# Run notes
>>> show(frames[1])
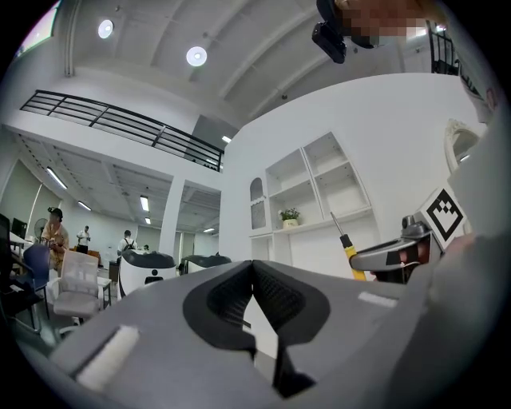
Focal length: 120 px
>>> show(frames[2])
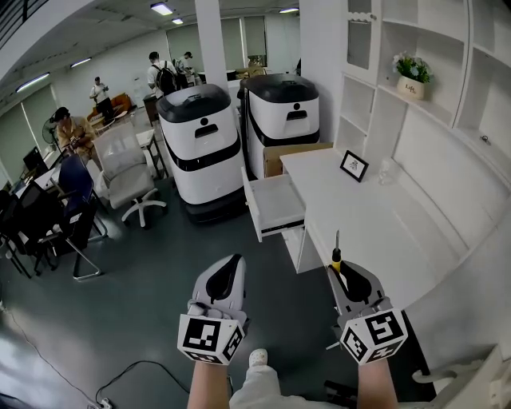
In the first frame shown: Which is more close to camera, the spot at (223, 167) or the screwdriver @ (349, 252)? the screwdriver @ (349, 252)
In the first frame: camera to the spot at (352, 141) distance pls 2.7 ft
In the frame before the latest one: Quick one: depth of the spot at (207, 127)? 11.4 ft
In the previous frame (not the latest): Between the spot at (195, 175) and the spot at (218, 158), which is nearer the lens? the spot at (195, 175)
